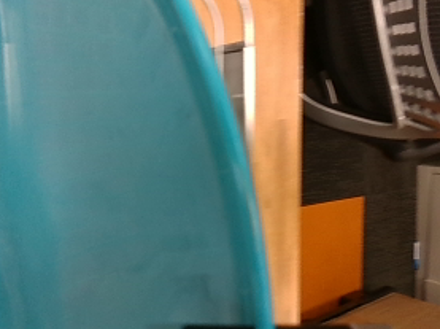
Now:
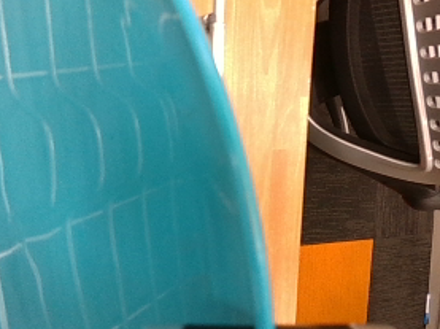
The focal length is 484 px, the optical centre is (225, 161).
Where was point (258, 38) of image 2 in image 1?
[261, 41]
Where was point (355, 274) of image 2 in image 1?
[349, 228]
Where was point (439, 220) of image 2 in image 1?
[422, 175]
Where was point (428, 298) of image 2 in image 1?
[415, 245]
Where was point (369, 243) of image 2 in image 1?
[360, 200]
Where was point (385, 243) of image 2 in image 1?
[374, 199]
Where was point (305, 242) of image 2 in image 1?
[303, 204]
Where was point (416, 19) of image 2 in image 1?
[383, 3]
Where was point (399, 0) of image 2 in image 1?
out of view
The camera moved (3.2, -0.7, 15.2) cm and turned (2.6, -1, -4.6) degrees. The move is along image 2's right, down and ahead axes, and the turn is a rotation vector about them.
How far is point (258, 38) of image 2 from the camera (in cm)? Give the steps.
Match in image 1: (261, 41)
Lens distortion: small
Corrected for the turn = (261, 41) rotated by (-2.6, 1, 4.6) degrees = (278, 67)
Parallax in y = 67 - 38 = 29 px
Pixels from centre = 67 - 161 = -94 px
Depth = (focal length · move down - pixels from centre · move ahead) / parallax = (484 · (-0.7) - (-94) · 15.2) / 29 = (-338.8 - (-1428.8)) / 29 = 1090 / 29 = 37.6 cm
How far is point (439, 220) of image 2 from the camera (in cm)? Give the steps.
Match in image 1: (422, 175)
Lens distortion: small
Corrected for the turn = (422, 175) rotated by (-2.6, 1, 4.6) degrees = (430, 213)
Parallax in x = 430 - 439 = -9 px, too small to triangulate
Depth ≈ 176.5 cm
